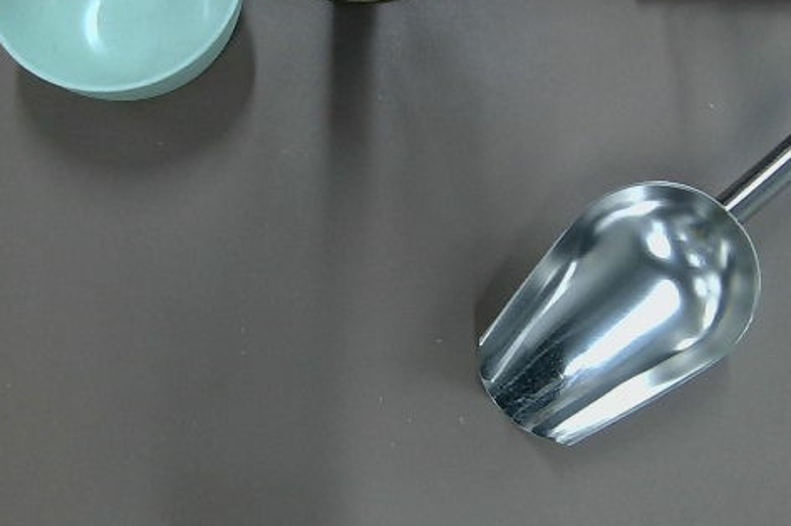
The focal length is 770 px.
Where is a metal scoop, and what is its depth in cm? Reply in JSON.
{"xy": [624, 309], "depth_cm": 39.5}
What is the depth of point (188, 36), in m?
0.442
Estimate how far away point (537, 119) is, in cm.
44.1
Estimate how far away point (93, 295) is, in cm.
42.2
